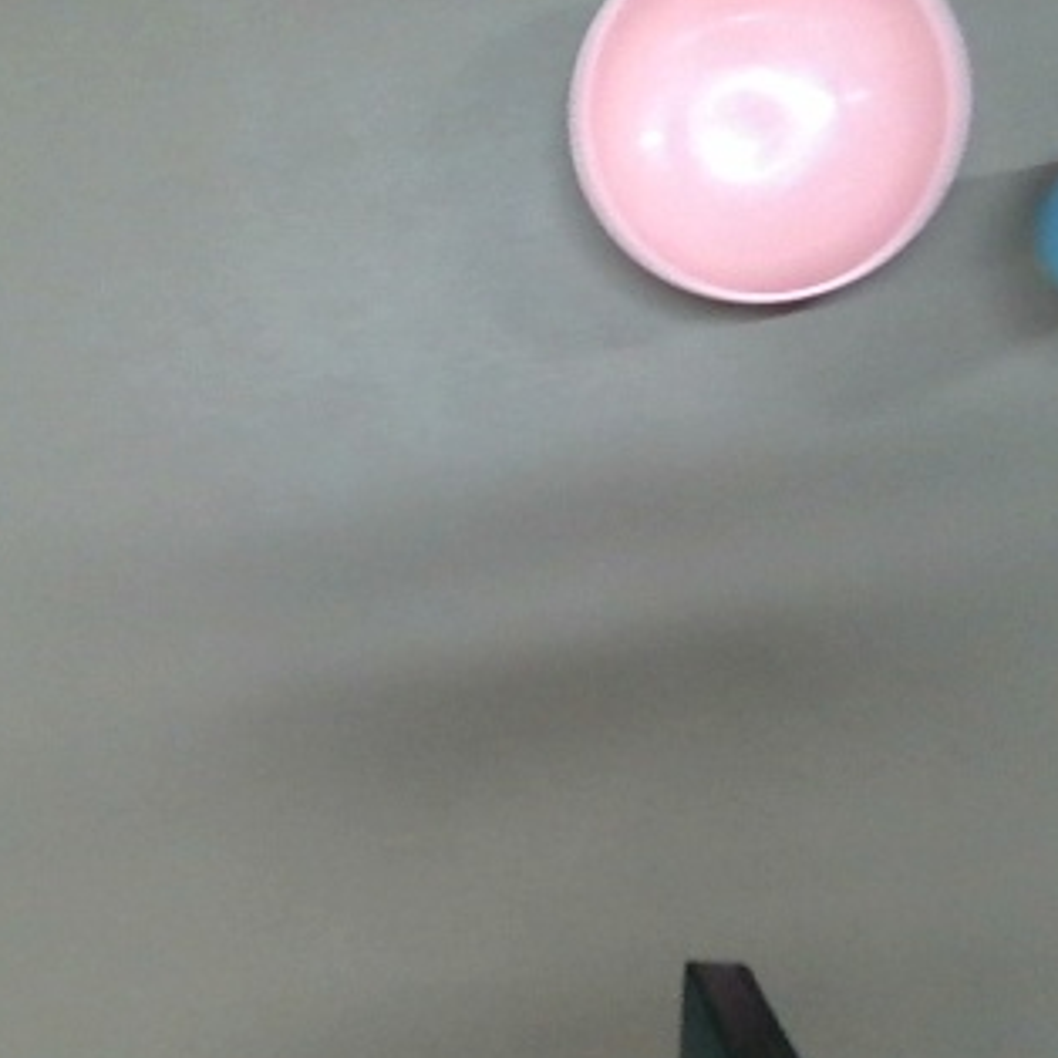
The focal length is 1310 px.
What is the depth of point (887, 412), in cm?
52.2
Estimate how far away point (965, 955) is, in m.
0.541
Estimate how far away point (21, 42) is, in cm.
54.1
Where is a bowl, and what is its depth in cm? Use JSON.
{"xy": [773, 79], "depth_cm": 49.9}
